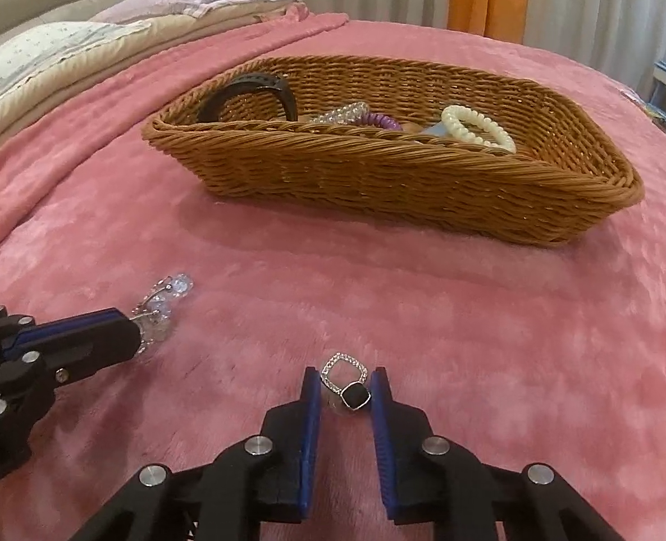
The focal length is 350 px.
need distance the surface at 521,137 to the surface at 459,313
About 0.203 meters.
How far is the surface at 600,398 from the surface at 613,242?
Close to 0.126 meters.
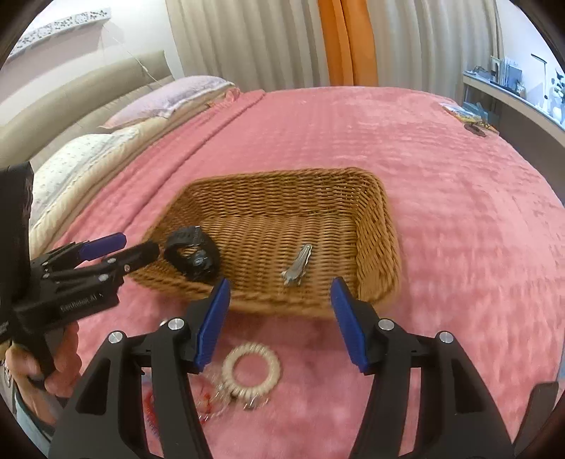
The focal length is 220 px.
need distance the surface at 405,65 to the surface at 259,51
About 1.247 meters.
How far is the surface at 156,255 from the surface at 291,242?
Close to 0.153 meters.
